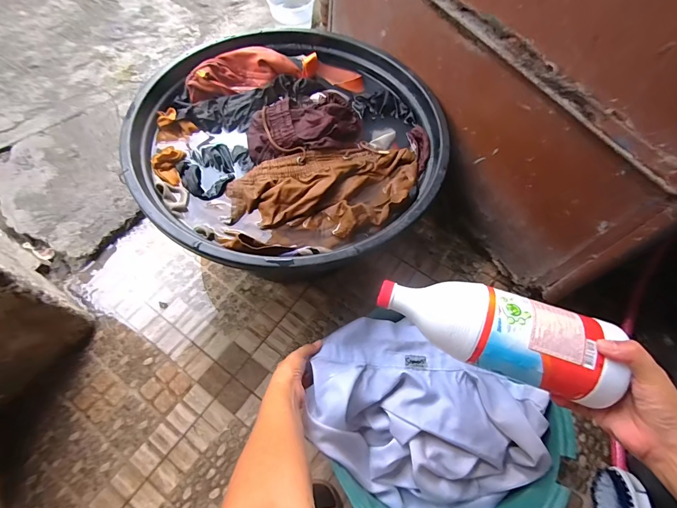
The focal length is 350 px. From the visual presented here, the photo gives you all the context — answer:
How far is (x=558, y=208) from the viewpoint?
0.56 meters

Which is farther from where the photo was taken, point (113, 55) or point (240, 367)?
point (113, 55)

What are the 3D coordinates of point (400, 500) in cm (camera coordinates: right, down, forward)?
(9.7, 38.5, 54.9)

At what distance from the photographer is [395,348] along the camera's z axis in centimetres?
57.9

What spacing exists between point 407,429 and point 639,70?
0.55m

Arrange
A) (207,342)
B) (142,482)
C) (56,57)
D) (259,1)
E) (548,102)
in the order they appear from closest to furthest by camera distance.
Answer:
1. (548,102)
2. (142,482)
3. (207,342)
4. (56,57)
5. (259,1)

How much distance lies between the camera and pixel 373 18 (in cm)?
75.8

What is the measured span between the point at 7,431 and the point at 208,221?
1.642 feet

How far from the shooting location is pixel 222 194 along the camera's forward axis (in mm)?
592

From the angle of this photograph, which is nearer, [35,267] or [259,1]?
[35,267]

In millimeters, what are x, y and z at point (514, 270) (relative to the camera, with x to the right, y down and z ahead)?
(361, 33, 719)

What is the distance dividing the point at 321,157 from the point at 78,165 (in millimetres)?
622

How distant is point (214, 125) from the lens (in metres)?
0.66

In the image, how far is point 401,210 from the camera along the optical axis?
1.877ft

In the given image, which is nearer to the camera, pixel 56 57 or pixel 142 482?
pixel 142 482

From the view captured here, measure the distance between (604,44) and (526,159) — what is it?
18.5cm

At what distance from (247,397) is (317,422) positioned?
199 mm

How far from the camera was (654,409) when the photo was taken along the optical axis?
308mm

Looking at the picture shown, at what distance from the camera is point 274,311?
719 millimetres

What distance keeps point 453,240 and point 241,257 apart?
517 millimetres

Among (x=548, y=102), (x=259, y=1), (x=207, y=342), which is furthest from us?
(x=259, y=1)

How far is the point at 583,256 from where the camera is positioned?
55.5 centimetres

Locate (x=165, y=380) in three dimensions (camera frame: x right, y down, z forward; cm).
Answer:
(-31.8, 23.3, 64.5)
